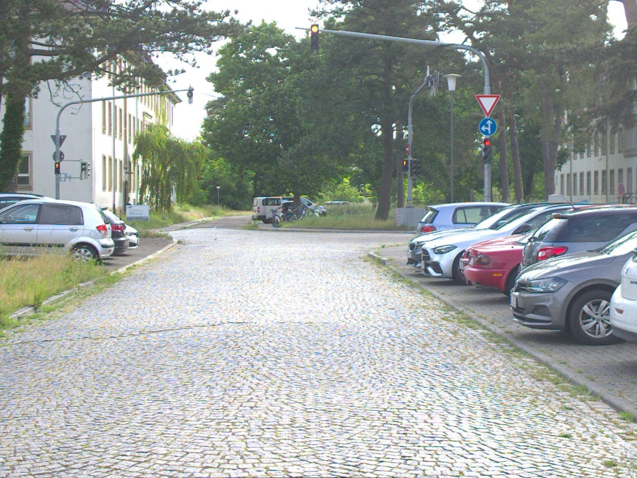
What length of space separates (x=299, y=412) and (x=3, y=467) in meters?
2.49

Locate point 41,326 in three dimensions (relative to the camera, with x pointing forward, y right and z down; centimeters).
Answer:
(1698, -345, 108)

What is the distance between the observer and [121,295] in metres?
21.9

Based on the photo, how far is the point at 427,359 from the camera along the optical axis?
13516 millimetres

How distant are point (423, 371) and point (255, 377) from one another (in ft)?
5.74

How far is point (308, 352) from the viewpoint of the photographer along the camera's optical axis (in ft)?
44.4

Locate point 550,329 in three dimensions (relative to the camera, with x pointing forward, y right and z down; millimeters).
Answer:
(14997, 2541, 983)

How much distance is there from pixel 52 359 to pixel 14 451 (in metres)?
4.88

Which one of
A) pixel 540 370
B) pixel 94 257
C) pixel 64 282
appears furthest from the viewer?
pixel 94 257

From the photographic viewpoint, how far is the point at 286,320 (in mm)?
17287

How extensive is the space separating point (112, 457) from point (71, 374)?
4.08 m

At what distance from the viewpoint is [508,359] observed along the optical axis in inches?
546

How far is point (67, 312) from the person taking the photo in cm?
1913

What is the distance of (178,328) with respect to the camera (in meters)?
16.1

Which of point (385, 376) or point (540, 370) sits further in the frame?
point (540, 370)

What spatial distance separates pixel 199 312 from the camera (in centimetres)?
1830

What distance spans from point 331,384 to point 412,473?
362 centimetres

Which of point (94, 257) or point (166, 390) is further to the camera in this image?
point (94, 257)

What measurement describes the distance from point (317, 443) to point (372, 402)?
5.44 ft

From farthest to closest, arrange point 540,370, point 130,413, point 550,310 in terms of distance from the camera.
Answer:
point 550,310 → point 540,370 → point 130,413

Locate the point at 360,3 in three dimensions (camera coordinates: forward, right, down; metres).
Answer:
(72.15, 2.24, -12.34)

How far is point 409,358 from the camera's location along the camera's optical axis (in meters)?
13.4

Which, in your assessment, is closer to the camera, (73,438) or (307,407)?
(73,438)
